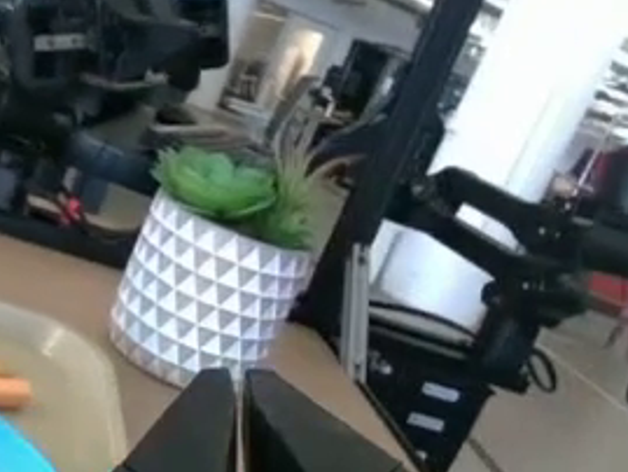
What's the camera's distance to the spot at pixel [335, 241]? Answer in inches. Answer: Approx. 32.8 inches.
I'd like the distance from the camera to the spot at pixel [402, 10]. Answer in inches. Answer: Approx. 193.6 inches.
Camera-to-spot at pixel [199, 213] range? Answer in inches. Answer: Approx. 21.6 inches.
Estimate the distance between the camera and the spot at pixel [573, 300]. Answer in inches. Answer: Approx. 35.3 inches.
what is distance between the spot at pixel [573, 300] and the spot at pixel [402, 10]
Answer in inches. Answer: Approx. 168.7 inches.
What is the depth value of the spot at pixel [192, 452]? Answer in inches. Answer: Approx. 3.0 inches.
